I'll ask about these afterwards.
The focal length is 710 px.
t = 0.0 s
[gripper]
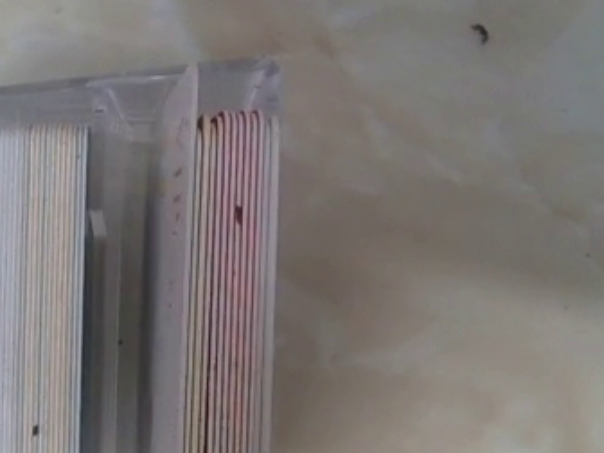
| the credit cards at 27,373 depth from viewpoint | 0.109 m |
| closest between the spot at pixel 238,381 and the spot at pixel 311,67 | The spot at pixel 238,381 |
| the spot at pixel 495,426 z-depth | 0.159 m |
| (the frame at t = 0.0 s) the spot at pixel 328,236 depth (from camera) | 0.170 m |
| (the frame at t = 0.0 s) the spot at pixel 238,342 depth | 0.103 m |
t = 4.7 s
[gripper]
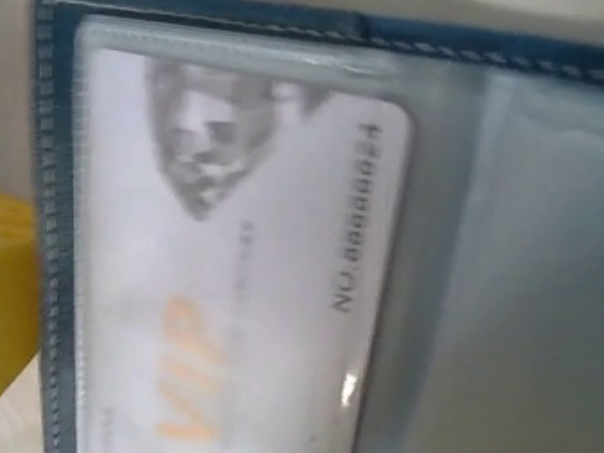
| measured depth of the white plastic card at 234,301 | 0.103 m |
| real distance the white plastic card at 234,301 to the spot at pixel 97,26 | 0.046 m |
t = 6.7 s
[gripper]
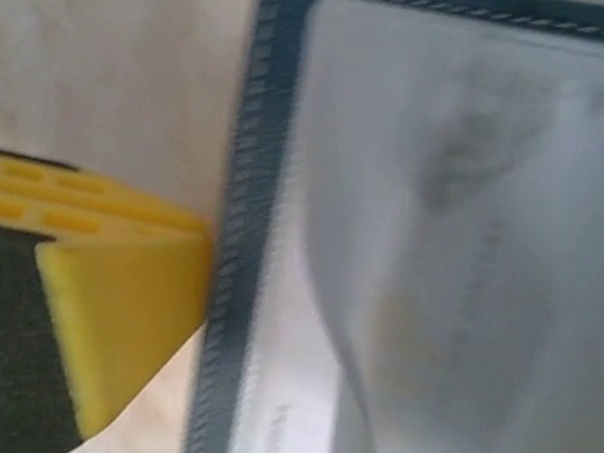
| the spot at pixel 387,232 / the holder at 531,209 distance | 0.022 m |
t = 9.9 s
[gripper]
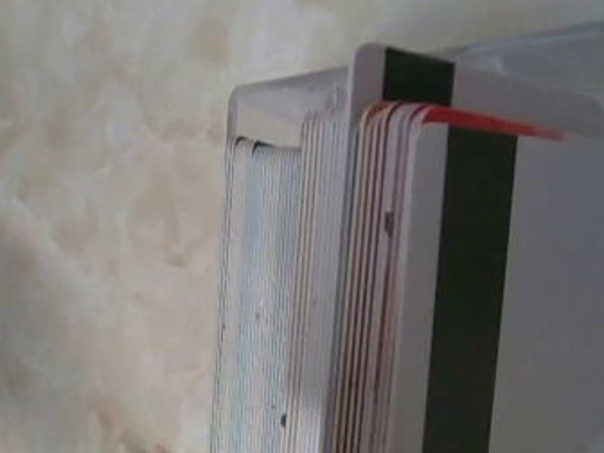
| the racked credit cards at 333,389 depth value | 0.095 m |
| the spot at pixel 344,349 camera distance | 0.095 m |
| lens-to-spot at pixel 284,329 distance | 0.126 m |
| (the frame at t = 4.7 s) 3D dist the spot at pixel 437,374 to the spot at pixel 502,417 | 0.009 m |
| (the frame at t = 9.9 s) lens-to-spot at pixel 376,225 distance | 0.093 m |
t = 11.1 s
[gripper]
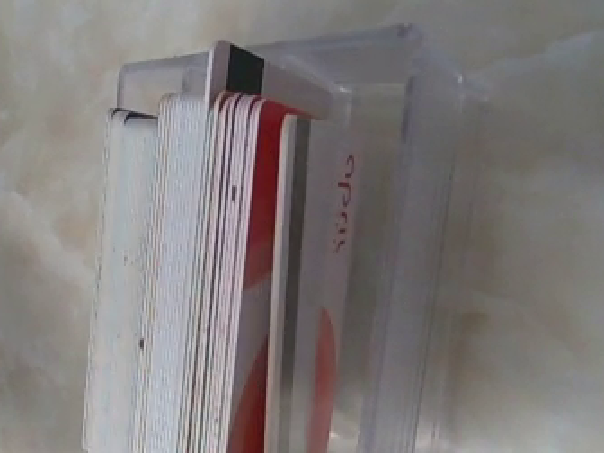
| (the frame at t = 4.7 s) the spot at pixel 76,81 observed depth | 0.111 m |
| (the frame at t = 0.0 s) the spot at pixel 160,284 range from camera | 0.112 m |
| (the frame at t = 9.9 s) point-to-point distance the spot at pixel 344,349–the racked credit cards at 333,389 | 0.006 m |
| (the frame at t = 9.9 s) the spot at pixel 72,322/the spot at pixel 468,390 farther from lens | The spot at pixel 72,322 |
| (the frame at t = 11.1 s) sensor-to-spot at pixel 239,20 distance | 0.219 m |
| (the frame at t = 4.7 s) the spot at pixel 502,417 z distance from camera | 0.087 m |
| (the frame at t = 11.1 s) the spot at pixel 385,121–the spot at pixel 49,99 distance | 0.167 m |
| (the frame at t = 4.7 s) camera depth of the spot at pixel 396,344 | 0.092 m |
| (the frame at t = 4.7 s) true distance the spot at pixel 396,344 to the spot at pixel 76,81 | 0.064 m |
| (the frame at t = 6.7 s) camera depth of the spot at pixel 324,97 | 0.114 m |
